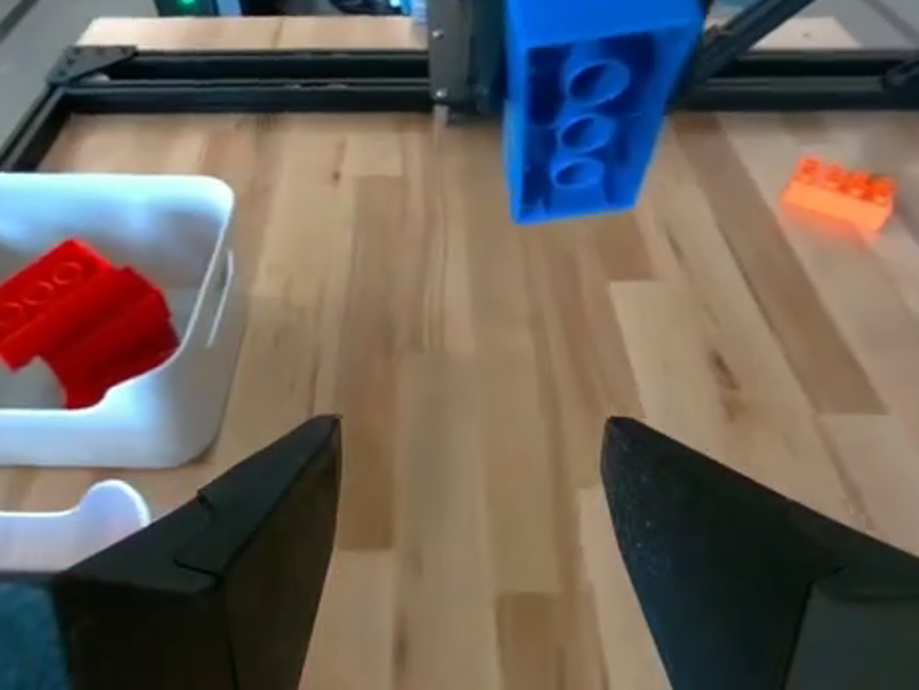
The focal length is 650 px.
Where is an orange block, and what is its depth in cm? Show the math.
Pixel: (832, 192)
Edges: (832, 219), (846, 170)
Size in the image = √((846 - 832)² + (219 - 170)²) = 51 px
True size ≈ 3.4 cm
Depth = focal length × true size / size in the image = 650 × 3.4 / 51 = 43.3 cm
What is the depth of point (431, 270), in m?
0.41
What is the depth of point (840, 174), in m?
0.44
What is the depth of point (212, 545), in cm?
6.3
